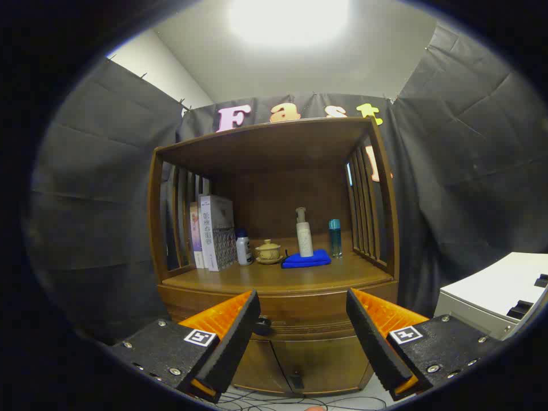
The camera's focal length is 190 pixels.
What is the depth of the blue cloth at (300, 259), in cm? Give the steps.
True span ≈ 13.0 cm
Edges: (283, 261), (328, 256)
Span in pixels = √((328 - 283)² + (261 - 256)²) = 45 px
Depth = focal length × true span / span in pixels = 190 × 13.0 / 45 = 54.9 cm
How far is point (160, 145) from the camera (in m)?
0.904
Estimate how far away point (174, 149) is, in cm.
37.6
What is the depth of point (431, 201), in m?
0.909
